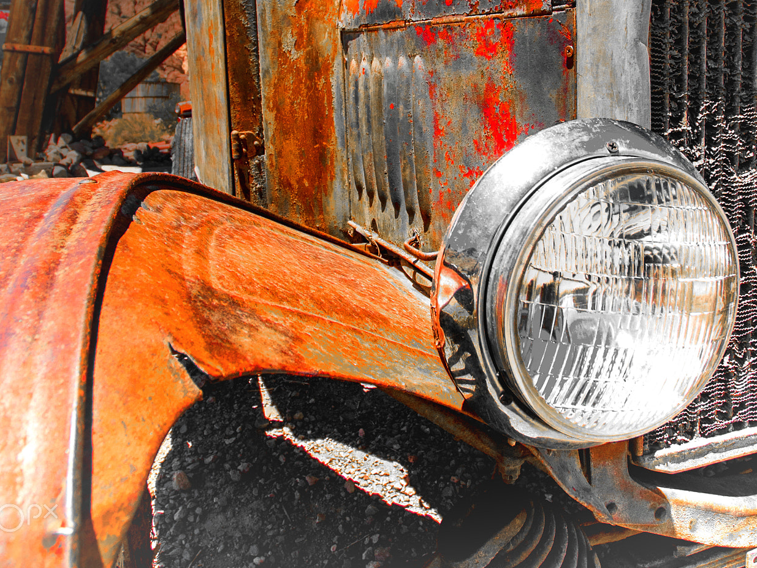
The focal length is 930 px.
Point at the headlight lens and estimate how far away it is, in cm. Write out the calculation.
Location: (614, 295)
Edge pixels: (575, 437), (653, 162)
Span in pixels = √((653 − 575)² + (437 − 162)²) = 286 px
Physical span ≈ 20.5 cm
Distance from the camera = focal length × physical span ÷ span in pixels = 930 × 20.5 ÷ 286 = 66.7 cm
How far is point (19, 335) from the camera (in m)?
0.65
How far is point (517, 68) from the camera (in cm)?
77.8
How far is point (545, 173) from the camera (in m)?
0.66
